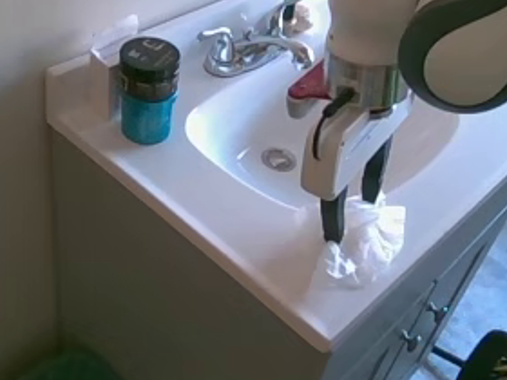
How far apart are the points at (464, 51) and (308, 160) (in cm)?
19.3
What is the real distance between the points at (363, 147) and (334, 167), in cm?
6.2
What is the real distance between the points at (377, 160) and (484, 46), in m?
0.292
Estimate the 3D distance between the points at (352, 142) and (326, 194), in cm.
5.7
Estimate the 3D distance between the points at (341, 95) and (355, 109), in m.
0.021
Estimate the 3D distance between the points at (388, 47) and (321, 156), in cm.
11.5
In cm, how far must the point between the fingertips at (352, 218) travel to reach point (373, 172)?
5.7
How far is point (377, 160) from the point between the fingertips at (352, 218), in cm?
7.2
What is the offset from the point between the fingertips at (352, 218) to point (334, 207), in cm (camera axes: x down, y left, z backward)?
-1.6, 3.2, 7.3
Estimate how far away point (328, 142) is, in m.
0.655
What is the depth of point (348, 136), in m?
0.664
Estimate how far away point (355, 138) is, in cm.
69.0
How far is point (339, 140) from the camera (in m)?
0.652
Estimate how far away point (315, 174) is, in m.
0.674
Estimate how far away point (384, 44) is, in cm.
63.9
